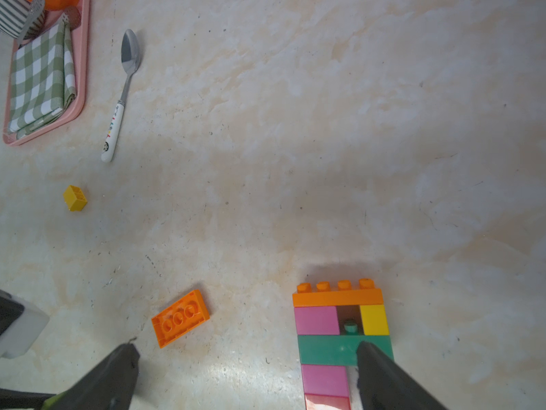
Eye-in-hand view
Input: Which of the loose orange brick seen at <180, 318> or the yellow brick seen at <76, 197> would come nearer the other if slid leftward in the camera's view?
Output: the loose orange brick
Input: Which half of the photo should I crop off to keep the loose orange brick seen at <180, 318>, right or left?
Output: right
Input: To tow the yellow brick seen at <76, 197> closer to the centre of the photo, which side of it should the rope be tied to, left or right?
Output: right
